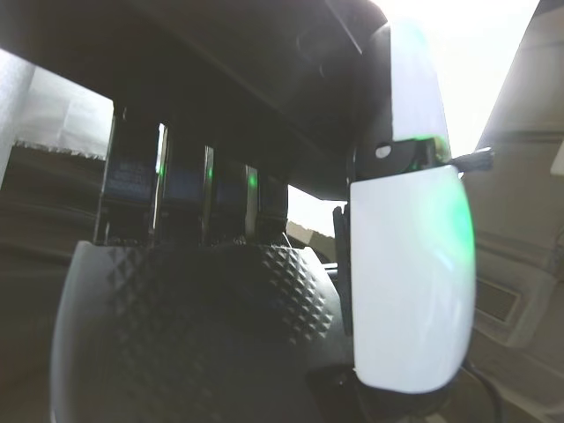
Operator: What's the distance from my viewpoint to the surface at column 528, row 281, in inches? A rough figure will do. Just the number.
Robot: 61
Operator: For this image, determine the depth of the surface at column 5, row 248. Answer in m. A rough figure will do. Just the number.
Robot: 0.42
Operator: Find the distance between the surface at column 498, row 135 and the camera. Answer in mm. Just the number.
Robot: 1702
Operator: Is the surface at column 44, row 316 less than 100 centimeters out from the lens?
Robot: yes
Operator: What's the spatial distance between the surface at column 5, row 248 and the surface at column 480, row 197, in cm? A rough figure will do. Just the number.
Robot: 205
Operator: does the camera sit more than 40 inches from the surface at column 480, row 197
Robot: yes
